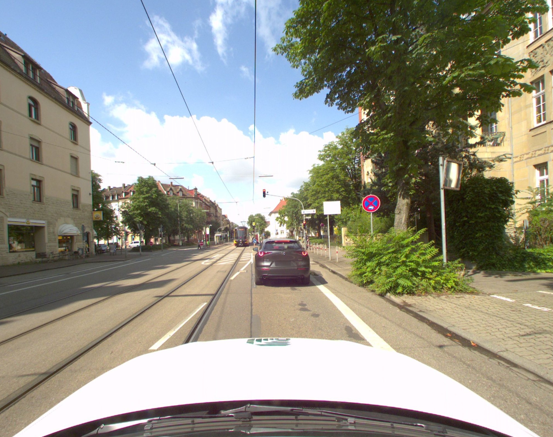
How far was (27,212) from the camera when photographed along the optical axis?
20943 millimetres

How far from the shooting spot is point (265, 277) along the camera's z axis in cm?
823

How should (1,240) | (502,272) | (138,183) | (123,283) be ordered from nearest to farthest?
1. (502,272)
2. (123,283)
3. (1,240)
4. (138,183)

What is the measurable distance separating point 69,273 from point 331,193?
3089 centimetres

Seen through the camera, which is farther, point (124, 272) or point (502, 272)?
point (124, 272)

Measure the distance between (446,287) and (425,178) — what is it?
6426 millimetres

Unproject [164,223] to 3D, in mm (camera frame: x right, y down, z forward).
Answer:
(-20723, 981, 48584)

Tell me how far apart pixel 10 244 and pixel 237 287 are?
71.2 ft

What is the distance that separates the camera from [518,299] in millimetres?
5673

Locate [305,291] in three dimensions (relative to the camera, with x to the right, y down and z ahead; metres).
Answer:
(0.80, 2.05, 7.47)

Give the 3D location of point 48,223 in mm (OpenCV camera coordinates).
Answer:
(-20470, 455, 23096)

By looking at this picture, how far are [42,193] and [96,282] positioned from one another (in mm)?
18918

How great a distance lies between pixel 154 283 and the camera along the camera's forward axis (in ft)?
30.6

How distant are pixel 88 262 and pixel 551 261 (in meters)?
28.2

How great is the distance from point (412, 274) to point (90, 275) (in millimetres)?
14943

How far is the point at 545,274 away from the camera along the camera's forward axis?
8.05 meters

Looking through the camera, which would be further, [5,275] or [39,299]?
[5,275]

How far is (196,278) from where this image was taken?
1022 centimetres

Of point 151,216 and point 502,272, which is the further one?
point 151,216

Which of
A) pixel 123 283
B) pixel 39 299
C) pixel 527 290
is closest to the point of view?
pixel 527 290

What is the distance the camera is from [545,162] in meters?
13.5

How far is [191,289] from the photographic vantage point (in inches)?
310

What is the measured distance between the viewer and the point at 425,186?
11940 millimetres
